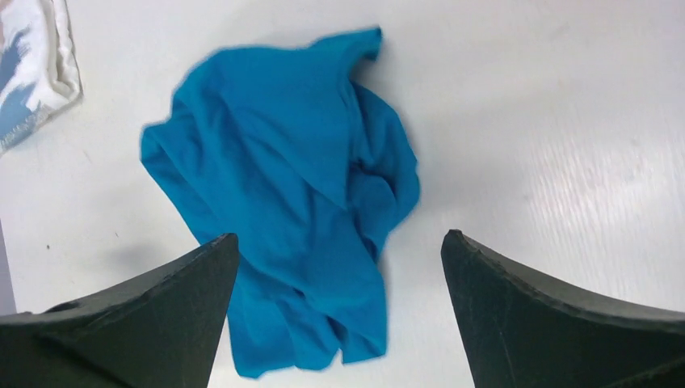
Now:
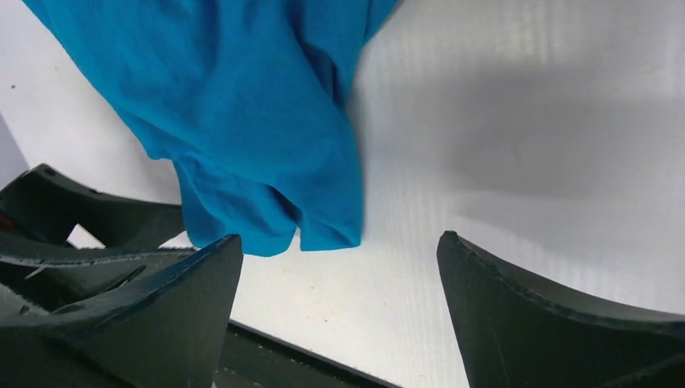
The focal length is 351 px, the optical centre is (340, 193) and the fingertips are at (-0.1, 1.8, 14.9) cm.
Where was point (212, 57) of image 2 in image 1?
[312, 243]
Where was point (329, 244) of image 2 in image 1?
[364, 355]
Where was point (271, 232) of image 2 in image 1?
[325, 349]
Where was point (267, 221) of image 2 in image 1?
[323, 342]
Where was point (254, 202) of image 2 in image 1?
[317, 329]
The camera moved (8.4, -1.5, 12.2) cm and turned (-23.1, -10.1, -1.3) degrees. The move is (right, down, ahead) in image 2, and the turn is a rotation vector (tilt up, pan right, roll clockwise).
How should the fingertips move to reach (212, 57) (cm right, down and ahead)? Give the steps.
Same point in image 1: (312, 243)
Lens distortion: small
Corrected for the turn = (312, 243) rotated by (23.1, 10.1, 1.3) degrees = (375, 99)
Shift in x = 375 − 212 = 163 px
Pixels from centre = 375 − 340 = 35 px
Depth = (focal length × move right − pixels from centre × move ahead) / shift = (351 × 8.4 − 35 × 12.2) / 163 = (2948.4 − 427) / 163 = 2521.4 / 163 = 15.5 cm
Right of the camera = (x − centre x) × depth / focal length = (212 − 340) × 15.5 / 351 = -5.7 cm
Down from the camera = (y − centre y) × depth / focal length = (57 − 193) × 15.5 / 351 = -6.0 cm
Offset = (right, down, depth) − fingertips = (-5.7, -6.0, 15.5) − (-0.1, 1.8, 14.9) = (-5.6, -7.8, 0.6) cm
Between the fingers? no
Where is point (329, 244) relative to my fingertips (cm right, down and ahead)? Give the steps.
Same point in image 1: (364, 355)
Lens distortion: small
Corrected for the turn = (364, 355) rotated by (23.1, 10.1, 1.3) degrees = (421, 206)
Shift in x = 421 − 329 = 92 px
Pixels from centre = 421 − 340 = 81 px
Depth = (focal length × move right − pixels from centre × move ahead) / shift = (351 × 8.4 − 81 × 12.2) / 92 = (2948.4 − 988.2) / 92 = 1960.2 / 92 = 21.3 cm
Right of the camera = (x − centre x) × depth / focal length = (329 − 340) × 21.3 / 351 = -0.7 cm
Down from the camera = (y − centre y) × depth / focal length = (244 − 193) × 21.3 / 351 = 3.1 cm
Offset = (right, down, depth) − fingertips = (-0.7, 3.1, 21.3) − (-0.1, 1.8, 14.9) = (-0.6, 1.3, 6.4) cm
Between the fingers? no
